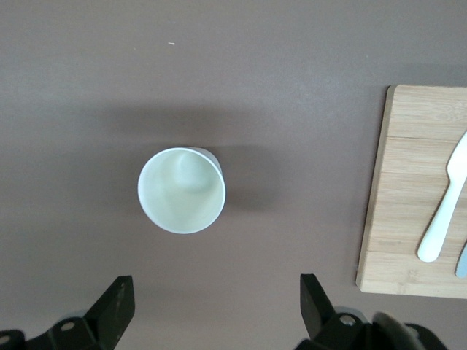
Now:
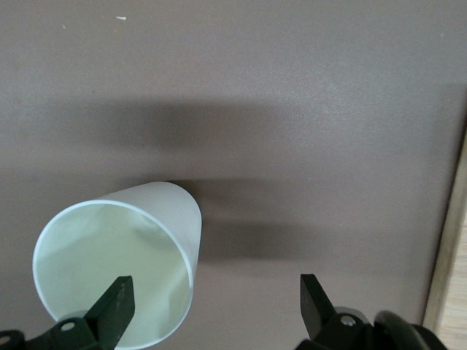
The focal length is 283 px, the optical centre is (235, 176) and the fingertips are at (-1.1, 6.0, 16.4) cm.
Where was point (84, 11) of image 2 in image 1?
[147, 39]
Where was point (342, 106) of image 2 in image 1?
[309, 99]
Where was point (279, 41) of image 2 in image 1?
[270, 58]
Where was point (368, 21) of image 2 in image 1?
[324, 47]
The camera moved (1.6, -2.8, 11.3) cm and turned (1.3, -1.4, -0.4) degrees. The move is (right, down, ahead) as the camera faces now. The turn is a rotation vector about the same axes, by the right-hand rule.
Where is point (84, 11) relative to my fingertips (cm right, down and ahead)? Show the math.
Match in image 1: (147, 39)
Lens distortion: small
Corrected for the turn = (147, 39) rotated by (-1.3, 1.4, 0.4) degrees = (156, 47)
Shift in x = 156 - 84 = 72 px
Pixels from centre = 156 - 235 = -79 px
Depth = (focal length * move right - pixels from centre * move ahead) / shift = (283 * 1.6 - (-79) * 11.3) / 72 = (452.8 - (-892.7)) / 72 = 1345.5 / 72 = 18.7 cm
Right of the camera ~ -10.1 cm
Down from the camera ~ -11.0 cm
Offset = (right, down, depth) - fingertips = (-10.1, -11.0, 18.7) - (-1.1, 6.0, 16.4) = (-9.0, -17.0, 2.3) cm
Would closing now pinch that exact spot? no
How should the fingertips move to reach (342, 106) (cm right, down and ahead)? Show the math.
Match in image 1: (309, 99)
Lens distortion: small
Corrected for the turn = (309, 99) rotated by (-1.3, 1.4, 0.4) degrees = (316, 106)
Shift in x = 316 - 342 = -26 px
Pixels from centre = 316 - 235 = 81 px
Depth = (focal length * move right - pixels from centre * move ahead) / shift = (283 * 1.6 - 81 * 11.3) / (-26) = (452.8 - 915.3) / (-26) = -462.5 / (-26) = 17.8 cm
Right of the camera = (x - centre x) * depth / focal length = (342 - 235) * 17.8 / 283 = 6.7 cm
Down from the camera = (y - centre y) * depth / focal length = (106 - 176) * 17.8 / 283 = -4.4 cm
Offset = (right, down, depth) - fingertips = (6.7, -4.4, 17.8) - (-1.1, 6.0, 16.4) = (7.8, -10.4, 1.4) cm
Would closing now pinch that exact spot? no
